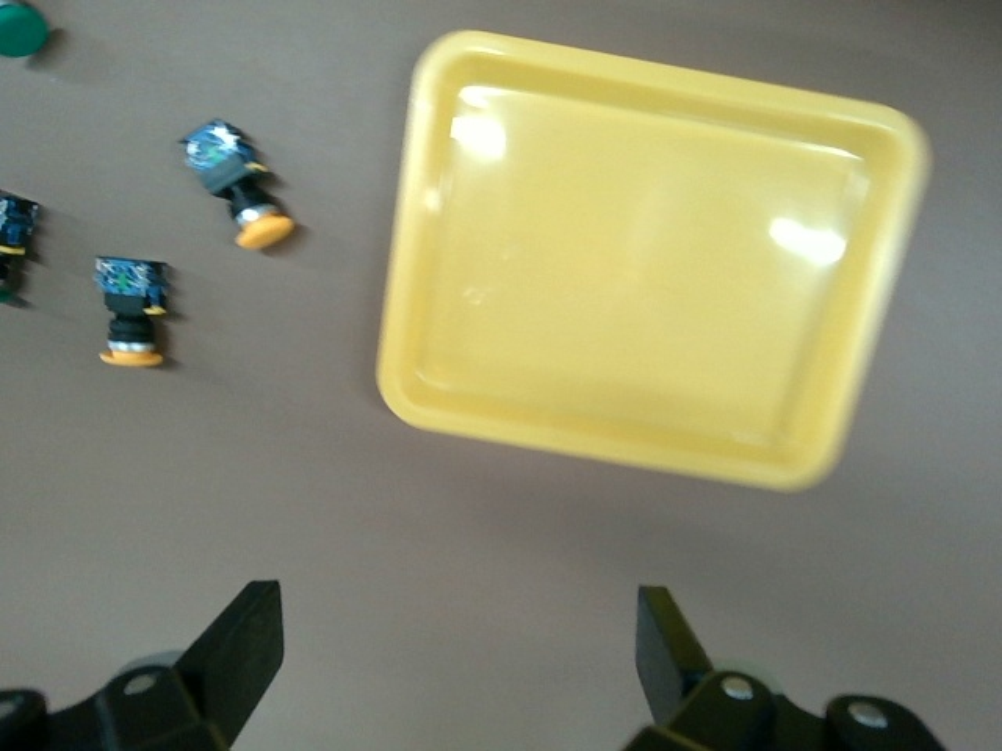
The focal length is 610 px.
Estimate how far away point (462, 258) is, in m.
0.437
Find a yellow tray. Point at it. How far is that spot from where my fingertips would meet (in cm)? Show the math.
Where the fingertips would meet: at (465, 598), depth ≈ 16.4 cm
Yellow tray: at (652, 258), depth ≈ 43.4 cm
Forward = object depth − fingertip depth = 43.4 − 16.4 = 27.0 cm
Right of the fingertips ≈ 11.6 cm
Down from the fingertips ≈ -14.5 cm
Total distance = √(forward² + right² + down²) = √(27.0² + 11.6² + (-14.5)²) = 32.8 cm
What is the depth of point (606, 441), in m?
0.447
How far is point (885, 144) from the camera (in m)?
0.398
